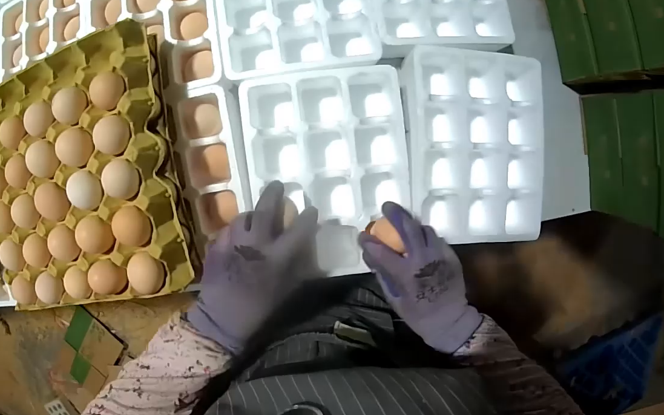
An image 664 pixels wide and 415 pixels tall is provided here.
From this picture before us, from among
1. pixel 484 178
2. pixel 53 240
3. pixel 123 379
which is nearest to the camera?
pixel 123 379

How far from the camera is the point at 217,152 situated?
42.4cm

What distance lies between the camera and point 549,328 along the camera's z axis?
4.504 feet

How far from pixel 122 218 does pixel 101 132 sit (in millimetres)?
89

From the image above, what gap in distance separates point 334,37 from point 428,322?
360 millimetres

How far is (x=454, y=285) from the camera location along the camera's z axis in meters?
0.359

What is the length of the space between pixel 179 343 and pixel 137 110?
0.228 metres

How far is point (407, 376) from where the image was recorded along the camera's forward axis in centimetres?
26.0

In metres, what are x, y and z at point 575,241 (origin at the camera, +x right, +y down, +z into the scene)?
(1.101, 0.144, 1.410)

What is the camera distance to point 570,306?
1.353 m

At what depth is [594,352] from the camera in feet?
4.393

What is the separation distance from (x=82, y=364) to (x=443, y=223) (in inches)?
68.63

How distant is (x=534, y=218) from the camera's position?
0.448 meters

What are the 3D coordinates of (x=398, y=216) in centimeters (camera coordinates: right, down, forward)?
(6.6, 0.9, 36.8)

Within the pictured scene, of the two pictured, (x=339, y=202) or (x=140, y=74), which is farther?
(x=339, y=202)

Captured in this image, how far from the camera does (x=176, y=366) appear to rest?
0.934ft

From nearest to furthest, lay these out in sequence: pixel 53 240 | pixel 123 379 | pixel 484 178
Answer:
pixel 123 379 < pixel 53 240 < pixel 484 178

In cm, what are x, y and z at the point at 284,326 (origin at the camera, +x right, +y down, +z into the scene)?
(-5.1, 13.0, 38.9)

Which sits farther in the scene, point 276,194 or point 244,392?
point 276,194

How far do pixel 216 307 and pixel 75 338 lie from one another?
1549 mm

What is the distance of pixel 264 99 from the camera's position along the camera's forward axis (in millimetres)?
462

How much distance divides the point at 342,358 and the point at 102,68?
0.398 m

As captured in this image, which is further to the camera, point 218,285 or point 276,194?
point 276,194
